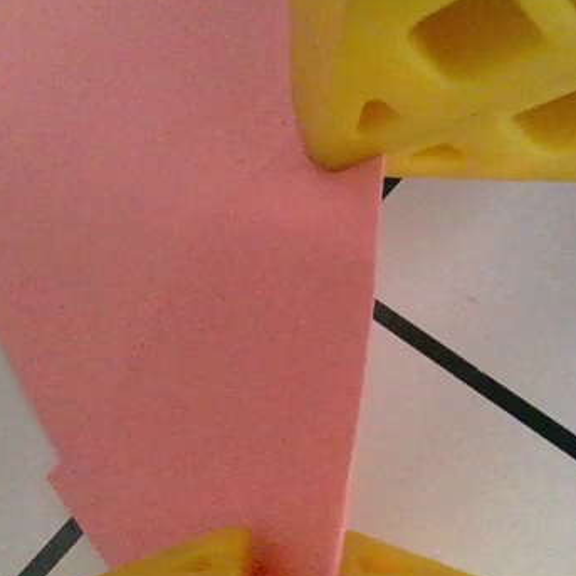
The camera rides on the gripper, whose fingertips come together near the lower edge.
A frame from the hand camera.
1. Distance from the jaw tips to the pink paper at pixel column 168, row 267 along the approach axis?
About 5.4 cm.
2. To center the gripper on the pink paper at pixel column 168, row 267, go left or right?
Easy: left.
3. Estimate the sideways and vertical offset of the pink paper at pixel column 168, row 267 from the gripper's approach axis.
Shift 2.3 cm to the left and 2.3 cm up.
